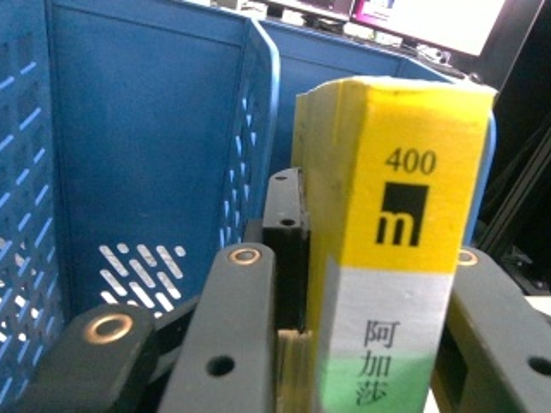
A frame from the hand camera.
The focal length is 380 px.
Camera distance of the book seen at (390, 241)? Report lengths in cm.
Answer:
5.4 cm
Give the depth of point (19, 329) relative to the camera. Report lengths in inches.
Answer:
6.4 in
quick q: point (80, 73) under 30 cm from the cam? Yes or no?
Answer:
yes
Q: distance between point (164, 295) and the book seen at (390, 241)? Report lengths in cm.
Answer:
22.4 cm
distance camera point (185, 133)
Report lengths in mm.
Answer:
193 mm
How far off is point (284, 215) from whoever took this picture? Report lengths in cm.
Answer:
9.2 cm
